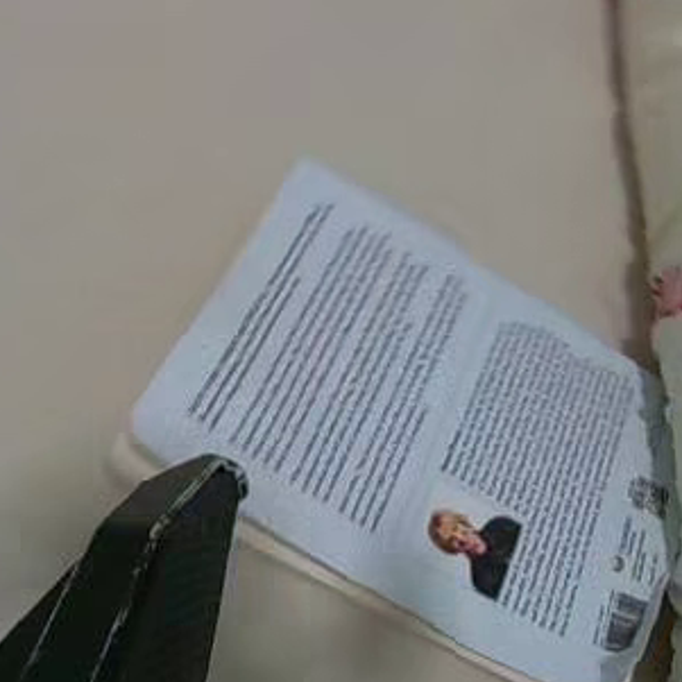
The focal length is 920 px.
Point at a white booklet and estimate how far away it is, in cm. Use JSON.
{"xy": [413, 427], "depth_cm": 29.5}
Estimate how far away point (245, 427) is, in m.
0.28
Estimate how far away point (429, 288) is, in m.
0.32
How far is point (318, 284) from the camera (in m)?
0.31
